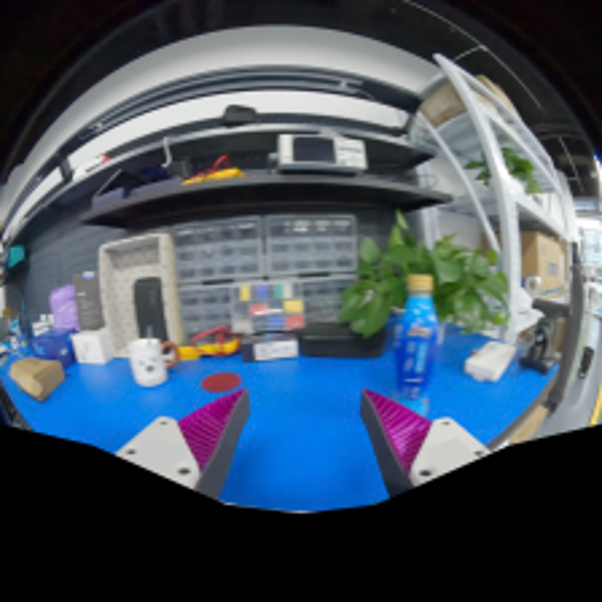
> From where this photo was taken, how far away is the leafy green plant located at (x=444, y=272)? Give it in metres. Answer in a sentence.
Relative to the camera, the leafy green plant located at (x=444, y=272) sits at a depth of 0.350 m.
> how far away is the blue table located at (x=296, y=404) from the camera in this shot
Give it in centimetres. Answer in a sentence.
The blue table located at (x=296, y=404) lies at roughly 39.0 cm from the camera.
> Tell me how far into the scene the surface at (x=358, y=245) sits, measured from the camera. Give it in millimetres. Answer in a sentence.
The surface at (x=358, y=245) sits 860 mm from the camera.
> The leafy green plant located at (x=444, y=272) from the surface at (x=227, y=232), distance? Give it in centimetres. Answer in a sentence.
The actual distance between the leafy green plant located at (x=444, y=272) and the surface at (x=227, y=232) is close to 57.3 cm.
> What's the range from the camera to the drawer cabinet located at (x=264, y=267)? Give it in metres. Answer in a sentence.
Along the camera's viewing axis, the drawer cabinet located at (x=264, y=267) is 0.675 m out.
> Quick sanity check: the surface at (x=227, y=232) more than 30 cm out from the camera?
yes
